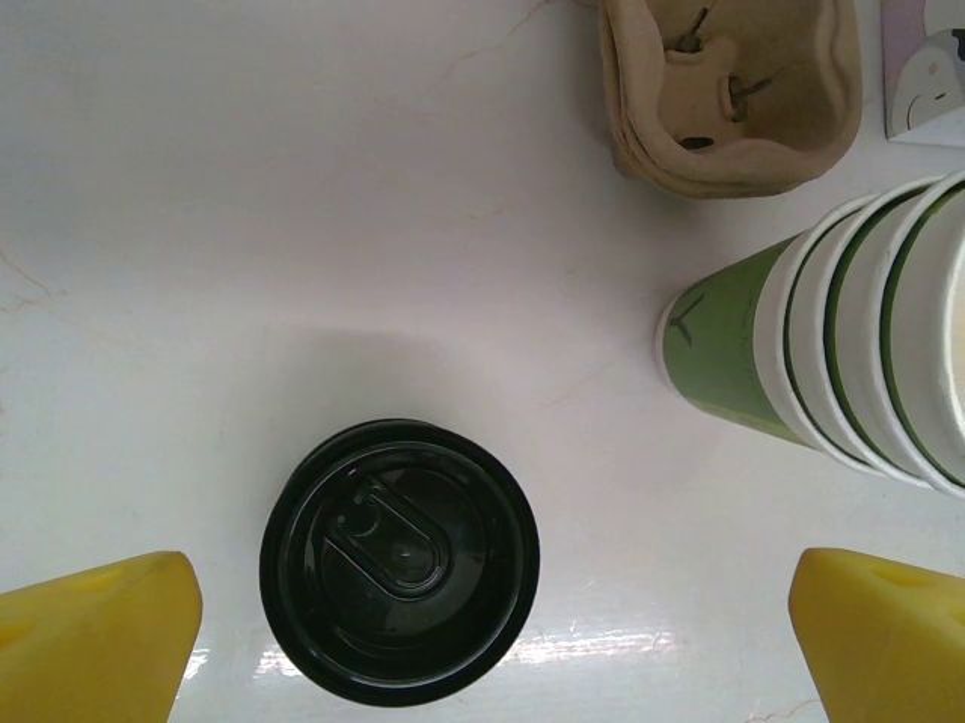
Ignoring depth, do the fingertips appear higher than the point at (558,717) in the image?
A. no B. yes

B.

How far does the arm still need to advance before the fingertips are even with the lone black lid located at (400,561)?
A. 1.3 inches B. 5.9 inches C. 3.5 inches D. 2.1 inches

C.

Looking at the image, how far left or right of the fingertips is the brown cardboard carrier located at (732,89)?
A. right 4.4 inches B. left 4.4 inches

A.

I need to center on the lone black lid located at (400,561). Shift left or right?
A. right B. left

B.

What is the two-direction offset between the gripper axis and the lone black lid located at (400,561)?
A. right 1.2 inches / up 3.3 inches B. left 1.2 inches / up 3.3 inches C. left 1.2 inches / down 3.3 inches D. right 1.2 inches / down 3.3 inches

C.

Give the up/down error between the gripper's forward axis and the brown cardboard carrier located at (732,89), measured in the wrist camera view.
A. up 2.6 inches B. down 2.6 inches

A.

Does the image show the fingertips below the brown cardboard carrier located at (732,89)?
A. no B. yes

B.

